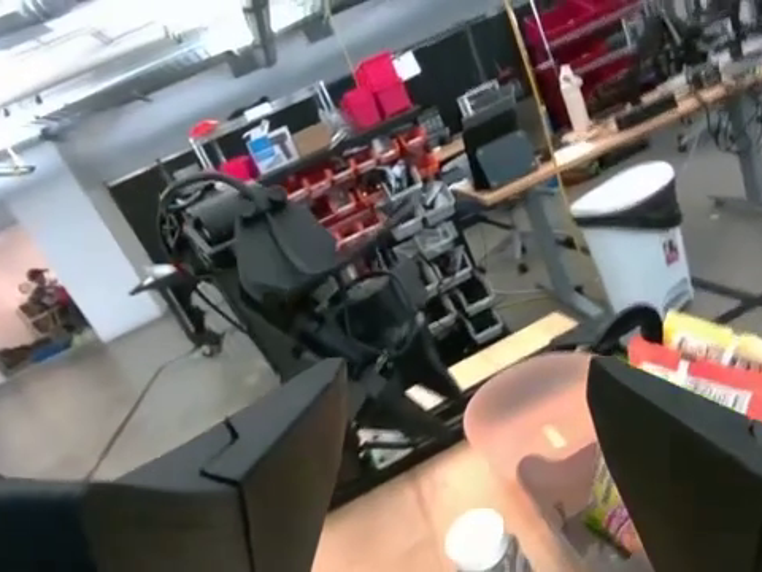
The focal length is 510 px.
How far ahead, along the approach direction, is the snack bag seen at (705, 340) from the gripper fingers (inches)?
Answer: 10.9 in
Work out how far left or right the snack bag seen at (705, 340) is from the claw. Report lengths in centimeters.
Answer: 22.3 cm to the right
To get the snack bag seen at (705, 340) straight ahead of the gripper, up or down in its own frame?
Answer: down
